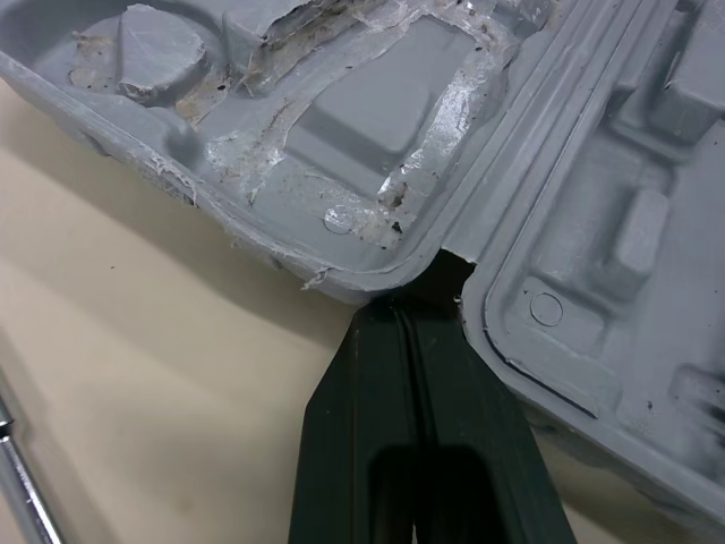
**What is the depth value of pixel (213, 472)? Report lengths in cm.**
about 10.1 cm

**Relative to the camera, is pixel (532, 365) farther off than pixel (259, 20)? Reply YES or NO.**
NO

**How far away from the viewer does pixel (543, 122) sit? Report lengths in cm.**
about 10.6 cm

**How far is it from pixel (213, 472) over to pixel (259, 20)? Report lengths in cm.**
about 10.9 cm

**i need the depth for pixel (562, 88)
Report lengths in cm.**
about 11.2 cm

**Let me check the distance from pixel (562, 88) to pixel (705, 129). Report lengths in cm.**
about 5.0 cm

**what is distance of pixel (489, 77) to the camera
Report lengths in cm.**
about 12.8 cm

